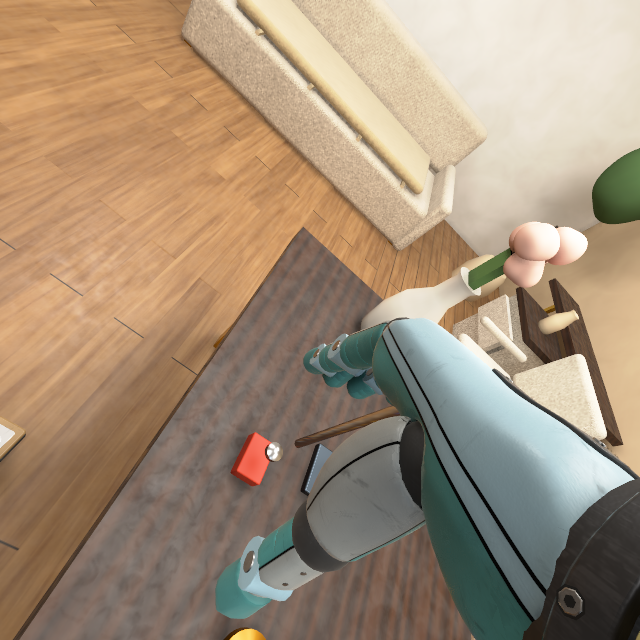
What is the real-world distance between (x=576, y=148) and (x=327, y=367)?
14.881 feet

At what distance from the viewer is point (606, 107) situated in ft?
10.688

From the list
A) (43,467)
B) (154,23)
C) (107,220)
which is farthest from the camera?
(154,23)

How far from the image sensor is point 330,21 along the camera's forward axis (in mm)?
2981

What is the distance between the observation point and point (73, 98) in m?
1.816

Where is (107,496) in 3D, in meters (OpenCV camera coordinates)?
(-0.720, 0.598, 1.203)

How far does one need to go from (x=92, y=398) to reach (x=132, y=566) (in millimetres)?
904

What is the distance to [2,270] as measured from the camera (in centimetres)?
130.0

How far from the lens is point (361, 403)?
105.2cm

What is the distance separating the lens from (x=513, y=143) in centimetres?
365.9

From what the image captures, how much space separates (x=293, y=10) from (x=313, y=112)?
36.44 inches

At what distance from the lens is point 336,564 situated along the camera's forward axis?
108 millimetres

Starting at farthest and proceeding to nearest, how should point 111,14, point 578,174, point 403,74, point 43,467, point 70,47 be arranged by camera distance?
point 578,174, point 403,74, point 111,14, point 70,47, point 43,467

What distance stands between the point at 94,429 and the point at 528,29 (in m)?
4.298

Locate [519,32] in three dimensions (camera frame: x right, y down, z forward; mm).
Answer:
(1741, -2509, 3102)

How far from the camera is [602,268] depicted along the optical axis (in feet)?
11.388

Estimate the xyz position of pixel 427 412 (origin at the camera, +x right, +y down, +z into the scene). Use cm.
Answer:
(2.8, 2.4, 9.4)

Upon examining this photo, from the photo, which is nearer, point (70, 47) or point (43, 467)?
point (43, 467)

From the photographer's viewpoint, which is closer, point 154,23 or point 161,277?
point 161,277

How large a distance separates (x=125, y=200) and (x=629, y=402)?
345.5 centimetres

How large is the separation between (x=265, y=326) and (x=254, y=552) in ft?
2.748

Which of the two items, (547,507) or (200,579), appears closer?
(547,507)

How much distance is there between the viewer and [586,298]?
338.9 cm
